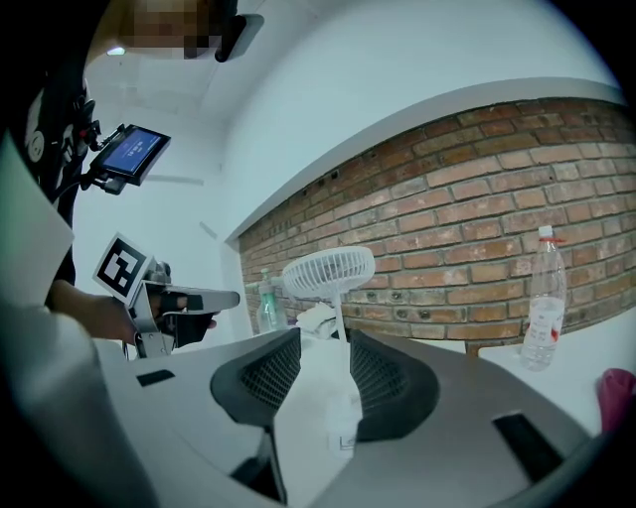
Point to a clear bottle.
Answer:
(542, 303)

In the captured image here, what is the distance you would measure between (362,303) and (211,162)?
2136 millimetres

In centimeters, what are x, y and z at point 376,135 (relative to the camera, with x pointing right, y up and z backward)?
(17.7, 38.0, -38.3)

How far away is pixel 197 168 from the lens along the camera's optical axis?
50.56 inches

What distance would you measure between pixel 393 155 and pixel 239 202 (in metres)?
1.001

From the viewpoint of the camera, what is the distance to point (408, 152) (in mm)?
406

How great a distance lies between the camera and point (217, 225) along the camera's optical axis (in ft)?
4.472

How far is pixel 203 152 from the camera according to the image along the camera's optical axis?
1.336 meters

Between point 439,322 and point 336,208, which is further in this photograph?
point 336,208

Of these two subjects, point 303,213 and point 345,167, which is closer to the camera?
point 345,167

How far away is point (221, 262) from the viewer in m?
1.324

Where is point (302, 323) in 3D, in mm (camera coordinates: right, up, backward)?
(-73, -291, -602)

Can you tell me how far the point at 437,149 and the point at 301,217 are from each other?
650mm

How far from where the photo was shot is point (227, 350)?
6.1 cm

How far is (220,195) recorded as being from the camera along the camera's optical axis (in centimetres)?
142.4

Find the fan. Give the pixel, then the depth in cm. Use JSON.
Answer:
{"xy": [328, 273], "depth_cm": 18.4}

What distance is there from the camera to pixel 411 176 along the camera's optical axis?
16.19 inches

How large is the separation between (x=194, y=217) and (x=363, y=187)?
159.2cm

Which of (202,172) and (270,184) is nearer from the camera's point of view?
(270,184)
